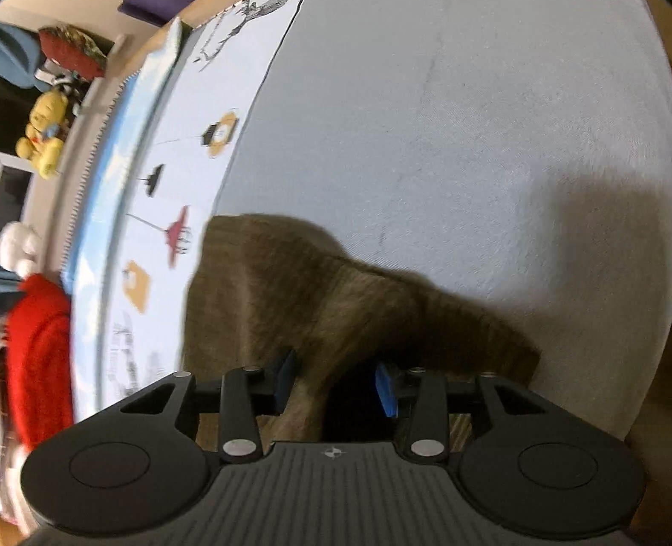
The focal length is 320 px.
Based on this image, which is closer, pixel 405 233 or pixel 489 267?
pixel 489 267

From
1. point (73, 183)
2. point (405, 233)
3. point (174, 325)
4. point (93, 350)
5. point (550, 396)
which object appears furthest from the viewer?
point (73, 183)

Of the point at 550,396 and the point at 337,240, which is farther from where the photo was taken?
the point at 337,240

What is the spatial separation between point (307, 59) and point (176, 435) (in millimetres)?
330

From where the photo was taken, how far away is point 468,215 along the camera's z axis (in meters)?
0.168

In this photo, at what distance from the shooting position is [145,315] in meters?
0.386

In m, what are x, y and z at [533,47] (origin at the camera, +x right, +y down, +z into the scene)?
(0.137, -0.158, 0.146)

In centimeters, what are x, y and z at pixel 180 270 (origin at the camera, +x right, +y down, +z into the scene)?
(-18.2, -0.4, 34.1)

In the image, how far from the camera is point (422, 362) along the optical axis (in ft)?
0.476

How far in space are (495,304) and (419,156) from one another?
0.104 m

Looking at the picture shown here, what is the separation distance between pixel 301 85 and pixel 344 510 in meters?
0.315

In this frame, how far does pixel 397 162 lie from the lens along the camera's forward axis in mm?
199

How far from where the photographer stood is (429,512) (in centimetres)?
3.9

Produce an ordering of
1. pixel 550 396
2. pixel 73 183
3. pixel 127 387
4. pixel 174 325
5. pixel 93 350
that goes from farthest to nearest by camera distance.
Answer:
1. pixel 73 183
2. pixel 93 350
3. pixel 127 387
4. pixel 174 325
5. pixel 550 396

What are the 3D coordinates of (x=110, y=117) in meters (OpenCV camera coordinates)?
(-0.843, -0.589, 0.864)

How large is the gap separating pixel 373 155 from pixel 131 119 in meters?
0.744

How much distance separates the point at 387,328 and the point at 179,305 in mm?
280

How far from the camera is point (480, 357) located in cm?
13.2

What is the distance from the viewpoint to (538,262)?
142 mm

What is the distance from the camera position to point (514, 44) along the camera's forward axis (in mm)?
155

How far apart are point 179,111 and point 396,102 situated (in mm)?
412

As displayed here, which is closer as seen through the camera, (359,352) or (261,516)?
(261,516)

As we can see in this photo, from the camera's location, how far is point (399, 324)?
0.138m
